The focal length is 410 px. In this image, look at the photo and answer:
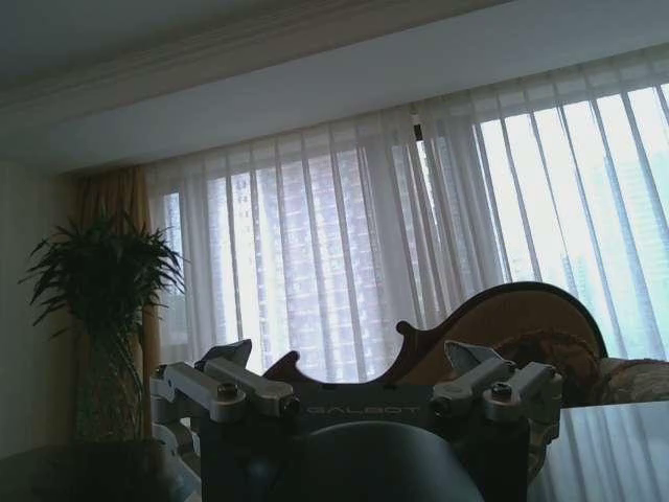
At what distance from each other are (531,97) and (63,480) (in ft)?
9.234

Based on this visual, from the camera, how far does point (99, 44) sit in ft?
6.556

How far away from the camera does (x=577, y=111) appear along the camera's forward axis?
2415 mm

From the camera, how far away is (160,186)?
297.4cm

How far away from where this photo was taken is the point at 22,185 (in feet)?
8.337

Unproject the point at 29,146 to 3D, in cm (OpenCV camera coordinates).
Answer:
(-177.1, -63.0, 238.7)

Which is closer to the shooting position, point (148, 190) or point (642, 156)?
point (642, 156)

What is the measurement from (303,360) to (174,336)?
931 millimetres

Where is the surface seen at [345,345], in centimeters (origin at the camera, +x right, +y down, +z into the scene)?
(9.0, 55.6, 248.3)

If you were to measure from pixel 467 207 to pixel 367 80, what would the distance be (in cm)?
95.4

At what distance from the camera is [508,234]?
239.9 centimetres

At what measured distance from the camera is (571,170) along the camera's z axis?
7.788ft

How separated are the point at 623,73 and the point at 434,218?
4.524ft

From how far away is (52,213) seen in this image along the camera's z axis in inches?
107.29

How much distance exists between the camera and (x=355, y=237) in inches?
101.67

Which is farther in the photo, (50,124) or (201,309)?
(201,309)

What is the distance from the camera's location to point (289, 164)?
9.080ft

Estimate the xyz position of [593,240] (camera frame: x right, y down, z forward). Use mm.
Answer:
(1471, -78, 2279)

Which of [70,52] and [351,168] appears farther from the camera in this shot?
[351,168]

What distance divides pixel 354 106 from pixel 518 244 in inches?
49.95

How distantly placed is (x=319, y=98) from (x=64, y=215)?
195.1cm
